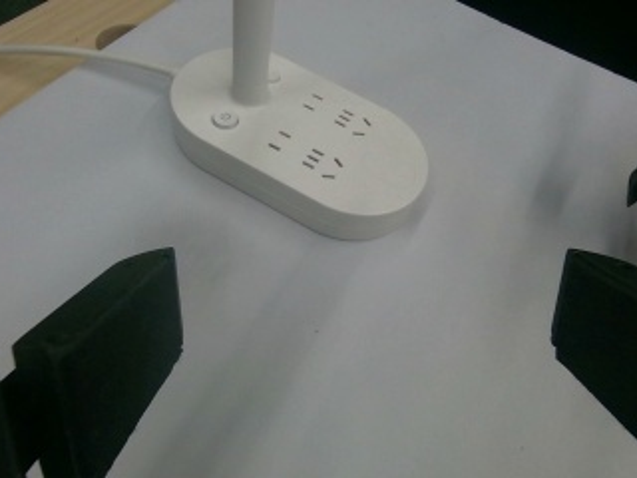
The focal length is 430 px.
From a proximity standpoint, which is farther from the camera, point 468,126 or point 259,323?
point 468,126

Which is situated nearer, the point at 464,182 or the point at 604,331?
the point at 604,331

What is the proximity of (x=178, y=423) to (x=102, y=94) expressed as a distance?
22.9 centimetres

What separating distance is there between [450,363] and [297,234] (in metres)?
0.119

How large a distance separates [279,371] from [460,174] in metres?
0.199

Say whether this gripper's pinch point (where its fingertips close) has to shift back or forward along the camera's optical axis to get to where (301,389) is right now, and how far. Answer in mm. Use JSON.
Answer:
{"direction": "forward", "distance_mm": 114}

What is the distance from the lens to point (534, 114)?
37.4 cm

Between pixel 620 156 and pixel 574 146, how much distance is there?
4.4 cm

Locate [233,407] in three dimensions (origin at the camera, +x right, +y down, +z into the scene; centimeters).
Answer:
(-4.2, 8.4, 21.6)

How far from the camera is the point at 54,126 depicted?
28.3cm

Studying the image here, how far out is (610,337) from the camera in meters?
0.078

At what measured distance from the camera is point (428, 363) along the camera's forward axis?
24.4 cm

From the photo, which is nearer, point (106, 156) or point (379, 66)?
point (106, 156)

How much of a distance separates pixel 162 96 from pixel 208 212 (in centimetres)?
10.5

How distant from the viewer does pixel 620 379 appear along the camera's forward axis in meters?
0.076

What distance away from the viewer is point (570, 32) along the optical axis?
0.506 metres

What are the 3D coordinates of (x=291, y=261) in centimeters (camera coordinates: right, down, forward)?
(-1.6, 1.4, 26.3)

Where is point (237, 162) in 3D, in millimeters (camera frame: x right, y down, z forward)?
(-48, -46, 260)

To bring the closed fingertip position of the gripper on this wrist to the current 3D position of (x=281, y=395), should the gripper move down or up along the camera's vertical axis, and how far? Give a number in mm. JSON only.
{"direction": "down", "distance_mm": 74}

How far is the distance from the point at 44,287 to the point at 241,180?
124mm

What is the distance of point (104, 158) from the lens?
0.911 feet

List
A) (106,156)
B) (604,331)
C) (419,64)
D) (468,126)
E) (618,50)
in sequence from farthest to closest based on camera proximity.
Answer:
(618,50) > (419,64) > (468,126) > (106,156) > (604,331)

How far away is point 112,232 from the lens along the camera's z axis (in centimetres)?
25.3

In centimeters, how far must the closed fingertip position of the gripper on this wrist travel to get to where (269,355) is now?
13.8

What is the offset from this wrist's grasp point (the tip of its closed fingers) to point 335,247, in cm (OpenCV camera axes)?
(-0.2, -0.1, 16.0)

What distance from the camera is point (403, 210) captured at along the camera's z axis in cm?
26.2

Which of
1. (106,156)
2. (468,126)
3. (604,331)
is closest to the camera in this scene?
(604,331)
